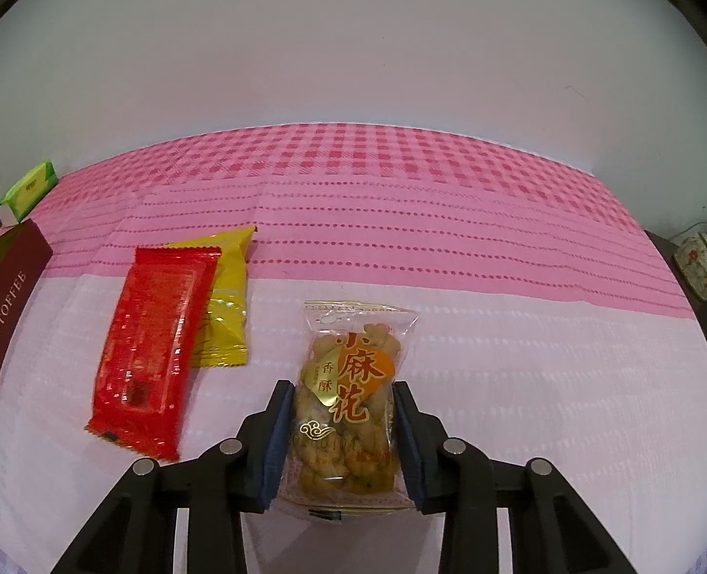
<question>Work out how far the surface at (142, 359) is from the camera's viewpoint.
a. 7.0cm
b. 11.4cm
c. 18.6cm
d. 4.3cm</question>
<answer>b</answer>
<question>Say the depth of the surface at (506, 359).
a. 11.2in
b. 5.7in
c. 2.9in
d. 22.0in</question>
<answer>b</answer>
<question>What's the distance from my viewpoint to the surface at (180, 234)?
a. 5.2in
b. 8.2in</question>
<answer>b</answer>
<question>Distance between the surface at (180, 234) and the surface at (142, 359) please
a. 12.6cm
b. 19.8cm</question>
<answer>a</answer>
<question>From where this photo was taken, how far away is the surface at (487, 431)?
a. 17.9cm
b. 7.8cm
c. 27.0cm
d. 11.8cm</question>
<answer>d</answer>
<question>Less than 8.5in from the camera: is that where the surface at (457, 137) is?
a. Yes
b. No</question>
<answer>b</answer>
